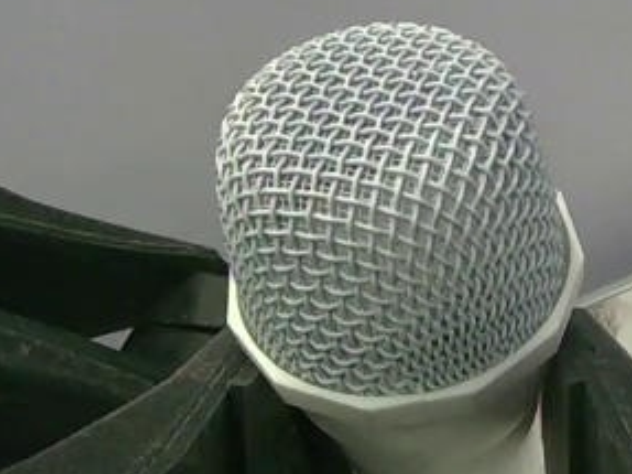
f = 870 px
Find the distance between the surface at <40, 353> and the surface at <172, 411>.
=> 5.5 centimeters
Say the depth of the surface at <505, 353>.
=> 10.3 centimeters
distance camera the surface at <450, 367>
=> 10.2 centimeters
